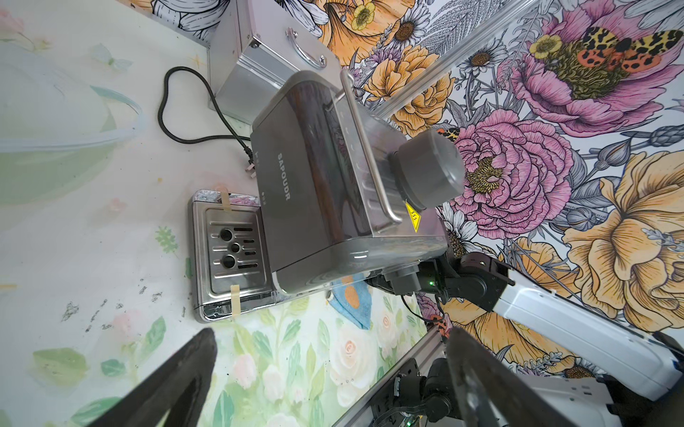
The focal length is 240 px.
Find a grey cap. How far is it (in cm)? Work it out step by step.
Location: (428, 168)
Endpoints: (413, 138), (444, 201)
Span in pixels = sqrt((444 - 413)**2 + (201 - 138)**2) = 70 px
Real span ~ 6.7 cm
Depth = focal length * real span / span in pixels = 240 * 6.7 / 70 = 23.0 cm
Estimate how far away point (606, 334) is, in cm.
32.1
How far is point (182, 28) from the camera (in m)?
0.49
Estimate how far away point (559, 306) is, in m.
0.34
